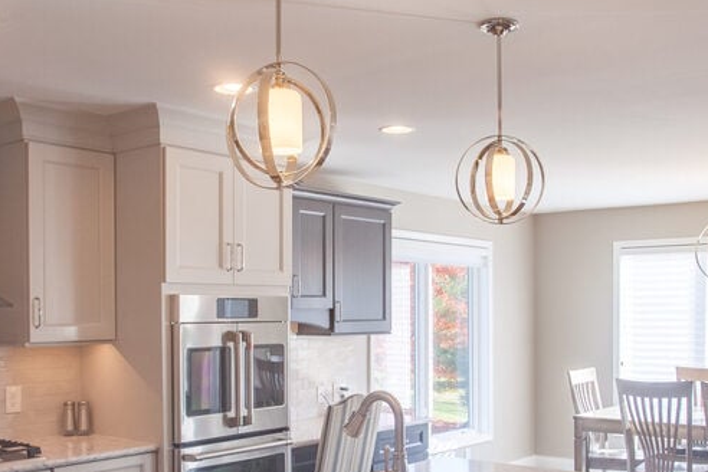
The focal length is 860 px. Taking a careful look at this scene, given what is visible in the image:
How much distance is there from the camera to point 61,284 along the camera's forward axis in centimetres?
386

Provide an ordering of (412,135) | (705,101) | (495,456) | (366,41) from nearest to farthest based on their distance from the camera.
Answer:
(366,41)
(705,101)
(412,135)
(495,456)

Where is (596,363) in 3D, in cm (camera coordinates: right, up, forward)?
(214, -113, 738)

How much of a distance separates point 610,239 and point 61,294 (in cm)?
503

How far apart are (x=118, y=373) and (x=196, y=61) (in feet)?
5.20

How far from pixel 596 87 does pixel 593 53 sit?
46 cm

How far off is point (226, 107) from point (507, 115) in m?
1.28

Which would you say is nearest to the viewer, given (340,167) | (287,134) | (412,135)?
(287,134)

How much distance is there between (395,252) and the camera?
250 inches

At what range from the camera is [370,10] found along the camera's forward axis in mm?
2694

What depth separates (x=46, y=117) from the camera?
388 cm

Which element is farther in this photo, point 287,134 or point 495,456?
point 495,456

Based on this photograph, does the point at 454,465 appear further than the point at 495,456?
No

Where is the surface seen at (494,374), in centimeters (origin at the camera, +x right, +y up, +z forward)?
(120, -119, 713)

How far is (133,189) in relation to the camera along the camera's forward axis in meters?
4.03

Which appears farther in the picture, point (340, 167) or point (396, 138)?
point (340, 167)

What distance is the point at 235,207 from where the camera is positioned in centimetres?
420

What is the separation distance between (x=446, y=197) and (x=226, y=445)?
3362mm

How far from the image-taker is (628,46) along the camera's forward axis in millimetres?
2986

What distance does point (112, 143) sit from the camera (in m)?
4.12

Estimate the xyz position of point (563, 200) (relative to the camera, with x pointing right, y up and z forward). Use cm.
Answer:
(170, 27, 694)

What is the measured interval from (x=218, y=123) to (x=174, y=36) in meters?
1.21

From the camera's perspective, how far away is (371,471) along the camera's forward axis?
12.7ft
